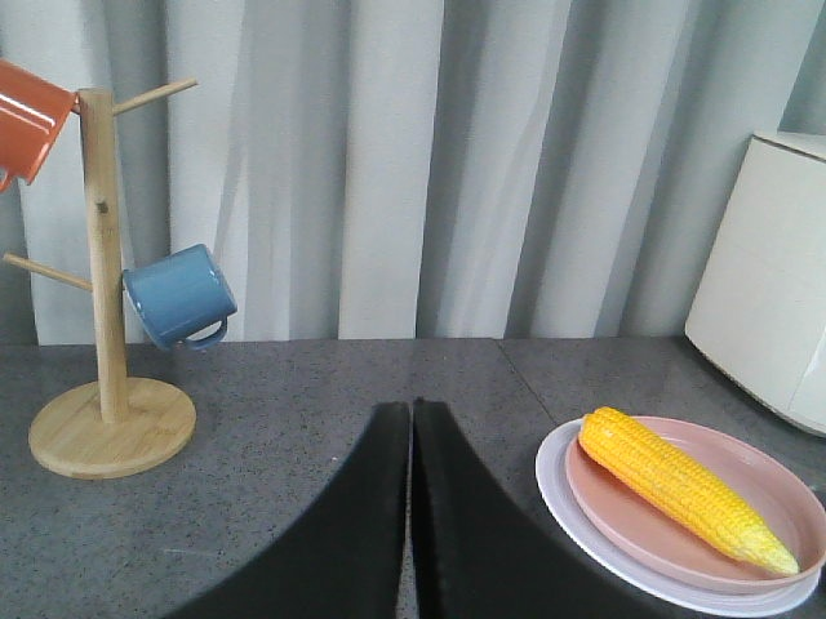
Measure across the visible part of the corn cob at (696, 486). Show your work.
Physical size ≈ 4.9 cm
Endpoints: (673, 518), (709, 469)
Apparent size = sqrt((709 - 673)^2 + (518 - 469)^2) = 61 px
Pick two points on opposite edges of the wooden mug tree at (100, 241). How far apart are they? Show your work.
Physical size ≈ 29.3 cm
Endpoints: (100, 89), (100, 477)
Apparent size = 477 - 89 = 388 px
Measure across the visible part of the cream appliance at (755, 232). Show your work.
Physical size ≈ 31.0 cm
Endpoints: (755, 134), (755, 397)
Apparent size = 397 - 134 = 263 px
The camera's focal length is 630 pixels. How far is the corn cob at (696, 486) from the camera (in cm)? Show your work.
Distance from the camera = focal length * physical size / apparent size = 630 * 4.9 / 61 = 50.6 cm
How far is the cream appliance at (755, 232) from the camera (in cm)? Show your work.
Distance from the camera = focal length * physical size / apparent size = 630 * 31.0 / 263 = 74.3 cm
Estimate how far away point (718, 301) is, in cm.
81.9
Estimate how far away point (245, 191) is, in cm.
63.6
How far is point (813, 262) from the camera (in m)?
0.673
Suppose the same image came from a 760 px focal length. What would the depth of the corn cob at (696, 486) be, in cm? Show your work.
Distance from the camera = focal length * physical size / apparent size = 760 * 4.9 / 61 = 61.0 cm
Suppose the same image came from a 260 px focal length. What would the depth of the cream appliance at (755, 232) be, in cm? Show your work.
Distance from the camera = focal length * physical size / apparent size = 260 * 31.0 / 263 = 30.6 cm
